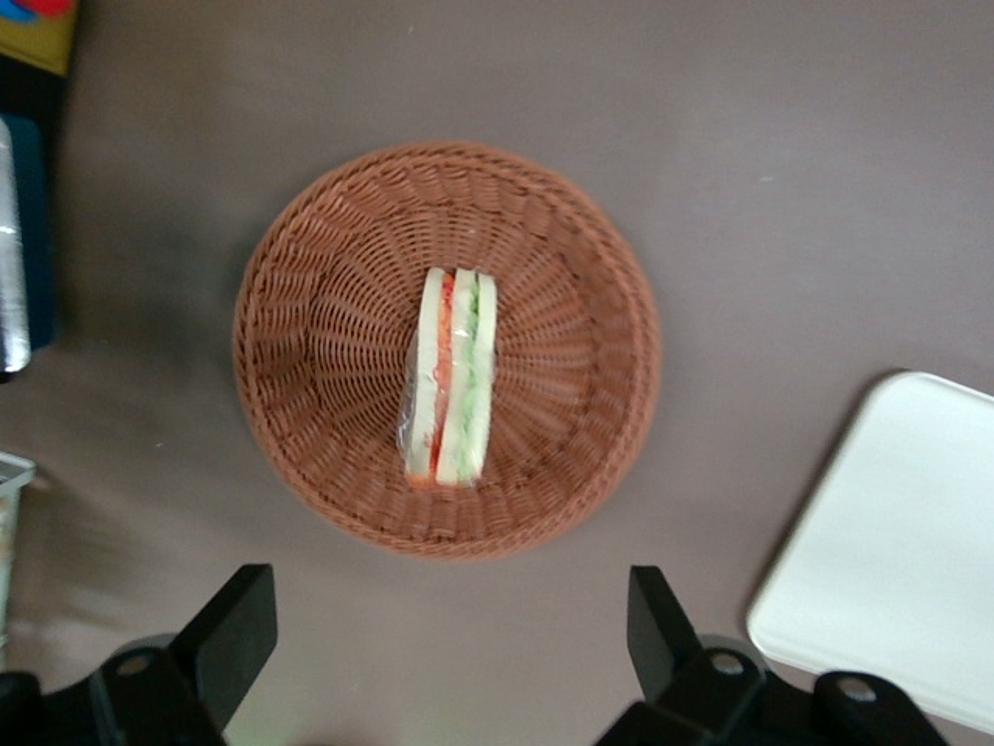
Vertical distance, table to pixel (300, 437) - 3.3 centimeters.
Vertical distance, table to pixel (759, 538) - 0.0 centimeters.
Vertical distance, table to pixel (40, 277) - 4.3 centimeters.
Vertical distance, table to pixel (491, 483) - 1.9 centimeters.
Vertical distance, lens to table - 45.9 centimeters.
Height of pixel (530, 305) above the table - 1.6 centimeters.
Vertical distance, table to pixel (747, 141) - 0.0 centimeters.
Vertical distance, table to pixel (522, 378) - 1.6 centimeters.
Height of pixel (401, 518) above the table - 4.1 centimeters.
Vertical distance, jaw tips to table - 31.4 centimeters.
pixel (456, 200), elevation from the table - 1.9 centimeters.
